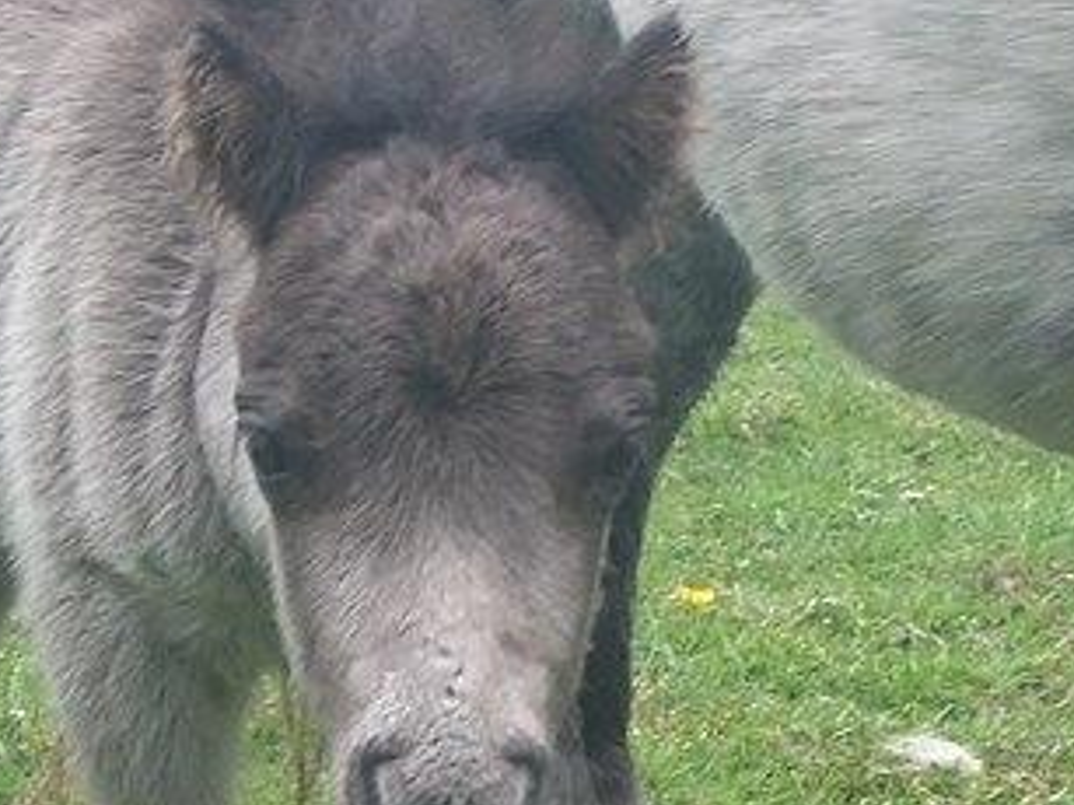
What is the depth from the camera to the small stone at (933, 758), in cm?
668.2
